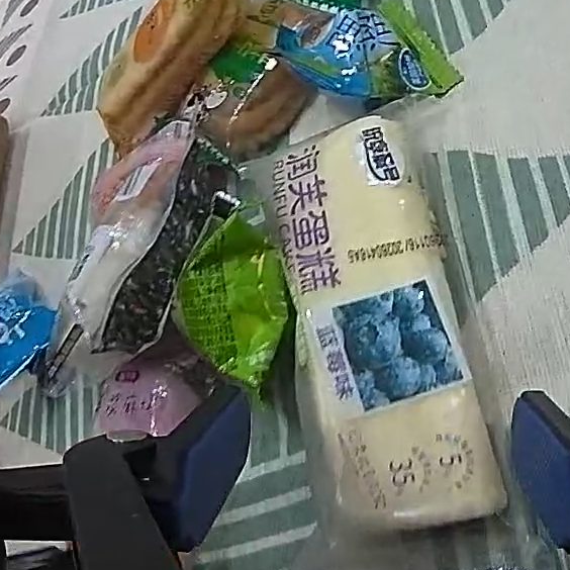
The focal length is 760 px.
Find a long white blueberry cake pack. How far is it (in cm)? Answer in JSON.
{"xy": [385, 334], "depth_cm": 17.5}
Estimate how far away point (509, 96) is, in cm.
21.9
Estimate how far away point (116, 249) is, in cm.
19.9
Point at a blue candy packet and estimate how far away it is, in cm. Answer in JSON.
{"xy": [8, 322], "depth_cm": 25.2}
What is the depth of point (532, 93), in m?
0.215
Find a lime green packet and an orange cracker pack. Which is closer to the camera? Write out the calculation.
Lime green packet: at (229, 303), depth ≈ 19.3 cm
Orange cracker pack: at (175, 40), depth ≈ 26.3 cm
Compare the depths: 19.3 < 26.3
Closer to the camera: lime green packet
